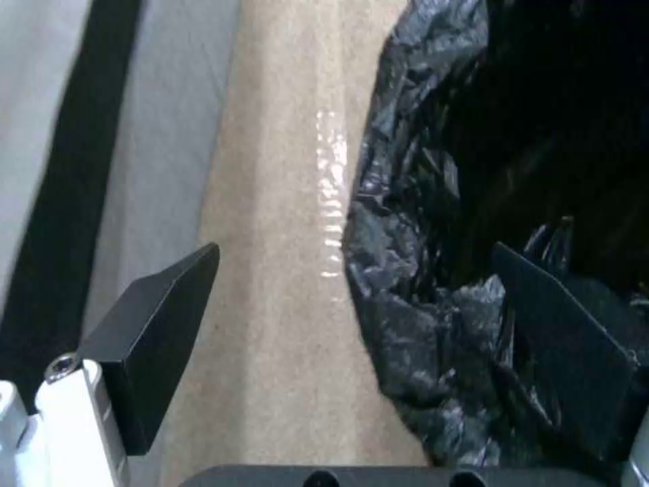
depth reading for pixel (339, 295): 40.6 centimeters.
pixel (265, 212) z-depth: 46.9 centimeters.
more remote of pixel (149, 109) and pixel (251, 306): Pixel (251, 306).
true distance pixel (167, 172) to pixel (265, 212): 13.0 centimeters.
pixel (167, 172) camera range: 40.4 centimeters.
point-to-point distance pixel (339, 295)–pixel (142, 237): 22.8 centimeters.
